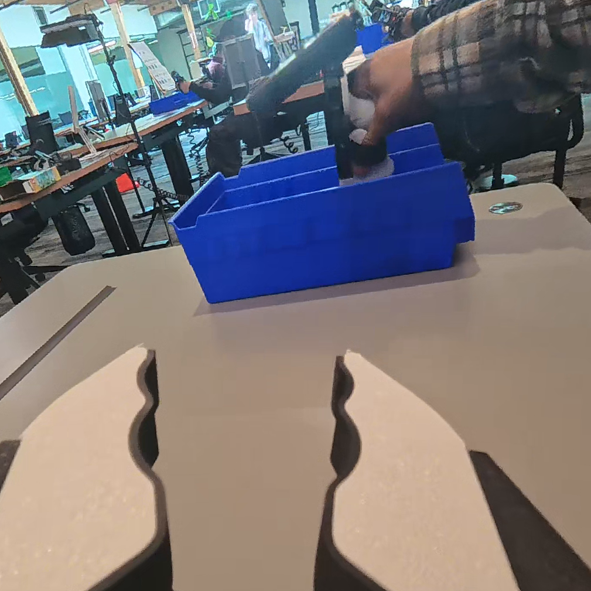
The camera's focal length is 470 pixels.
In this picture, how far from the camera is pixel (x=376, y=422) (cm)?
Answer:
Pixel (x=376, y=422) sits about 9.7cm away.
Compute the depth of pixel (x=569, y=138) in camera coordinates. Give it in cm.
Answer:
It's roughly 206.1cm from the lens.
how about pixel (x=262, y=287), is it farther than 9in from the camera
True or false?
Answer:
True
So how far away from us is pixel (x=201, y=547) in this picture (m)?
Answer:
Around 0.242m.
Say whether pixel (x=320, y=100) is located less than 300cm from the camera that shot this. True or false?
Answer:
True
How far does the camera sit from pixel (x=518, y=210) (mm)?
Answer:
Pixel (x=518, y=210) sits about 610mm away.
